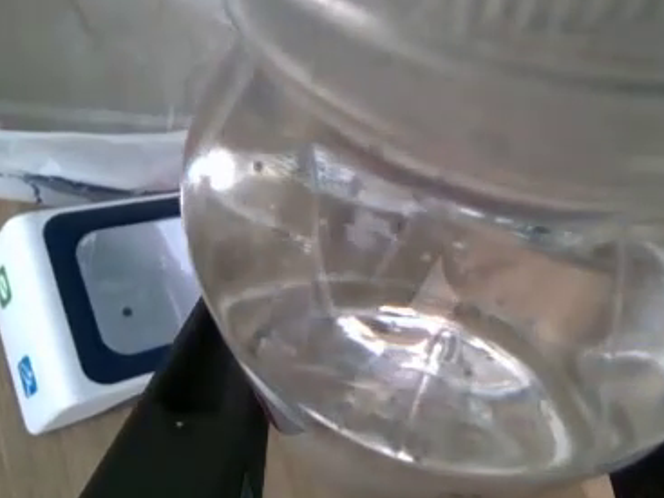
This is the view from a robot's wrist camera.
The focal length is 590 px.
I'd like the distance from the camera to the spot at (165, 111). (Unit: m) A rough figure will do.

0.39 m

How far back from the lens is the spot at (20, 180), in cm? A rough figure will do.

32 cm

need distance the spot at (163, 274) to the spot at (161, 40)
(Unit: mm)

179 mm

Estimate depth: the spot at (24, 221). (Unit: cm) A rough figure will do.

30 cm

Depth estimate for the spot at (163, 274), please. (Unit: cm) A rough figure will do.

32 cm

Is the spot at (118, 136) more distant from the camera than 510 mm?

no

